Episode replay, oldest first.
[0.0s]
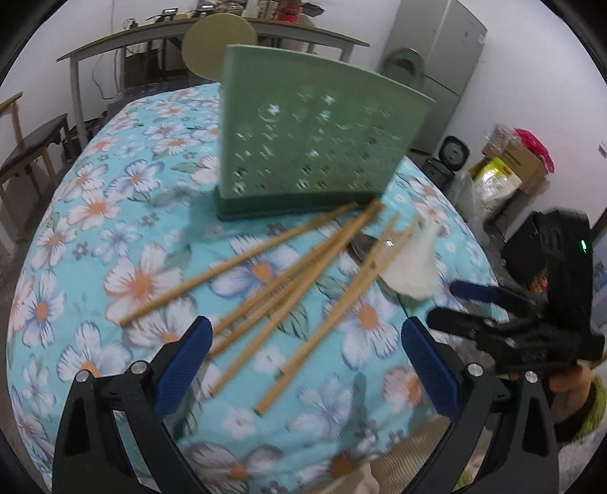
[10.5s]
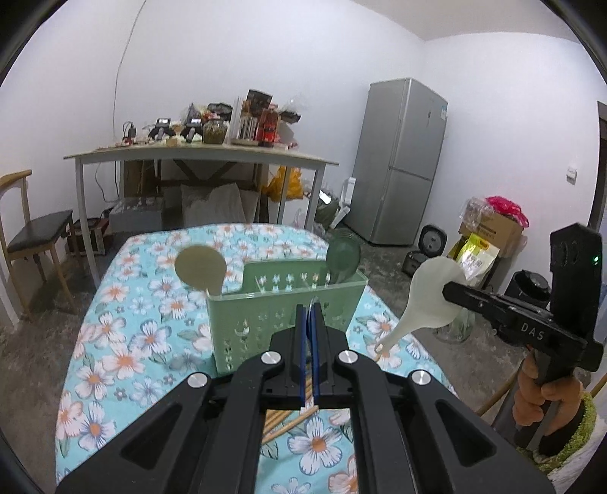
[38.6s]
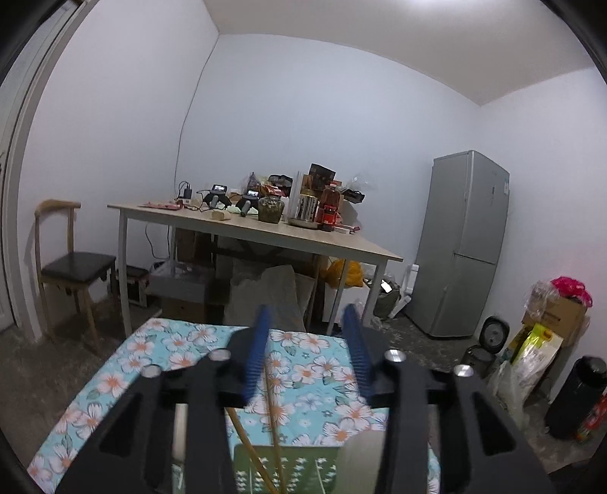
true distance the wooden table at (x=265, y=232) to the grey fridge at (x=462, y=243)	61.0 in
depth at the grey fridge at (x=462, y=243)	59.7 in
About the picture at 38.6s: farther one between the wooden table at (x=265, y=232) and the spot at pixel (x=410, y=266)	the spot at pixel (x=410, y=266)
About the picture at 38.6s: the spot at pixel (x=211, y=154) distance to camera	76.0 in
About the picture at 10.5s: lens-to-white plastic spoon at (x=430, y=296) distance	7.9 in
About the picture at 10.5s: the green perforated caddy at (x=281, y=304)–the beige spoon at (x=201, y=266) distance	3.6 in
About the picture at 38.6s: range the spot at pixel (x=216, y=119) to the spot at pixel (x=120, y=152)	41.4 in
